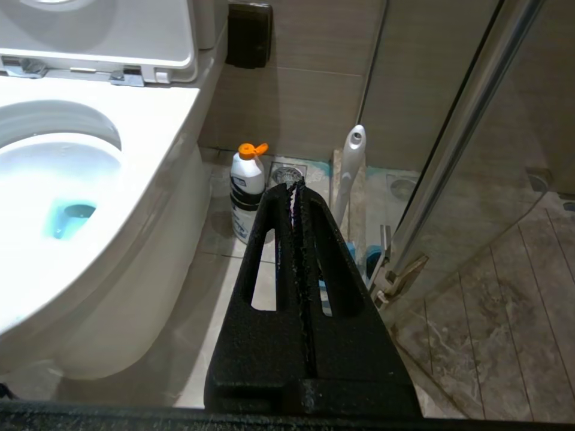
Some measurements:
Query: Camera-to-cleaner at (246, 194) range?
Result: approx. 78.2 centimetres
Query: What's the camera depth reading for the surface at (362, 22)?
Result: approx. 81.0 centimetres
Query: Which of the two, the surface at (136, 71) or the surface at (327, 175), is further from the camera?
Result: the surface at (327, 175)
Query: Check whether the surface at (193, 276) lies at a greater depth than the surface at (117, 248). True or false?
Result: true
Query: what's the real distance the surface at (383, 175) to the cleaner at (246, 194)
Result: approx. 42.3 centimetres
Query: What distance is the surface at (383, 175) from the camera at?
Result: approx. 103.6 centimetres
